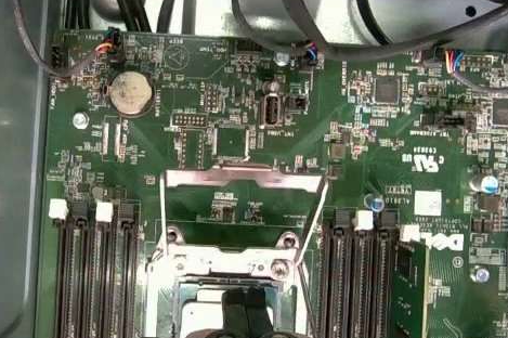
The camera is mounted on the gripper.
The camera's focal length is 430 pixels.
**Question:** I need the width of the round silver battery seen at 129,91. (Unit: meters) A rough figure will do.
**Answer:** Approx. 0.02 m.

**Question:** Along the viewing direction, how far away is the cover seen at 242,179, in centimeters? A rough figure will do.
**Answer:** Approx. 20 cm.

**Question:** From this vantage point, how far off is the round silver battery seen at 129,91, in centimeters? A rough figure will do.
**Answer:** Approx. 20 cm.

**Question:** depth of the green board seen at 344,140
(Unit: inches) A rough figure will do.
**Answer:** Approx. 8 in.

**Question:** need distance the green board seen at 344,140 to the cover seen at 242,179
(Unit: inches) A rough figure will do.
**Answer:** Approx. 2 in.

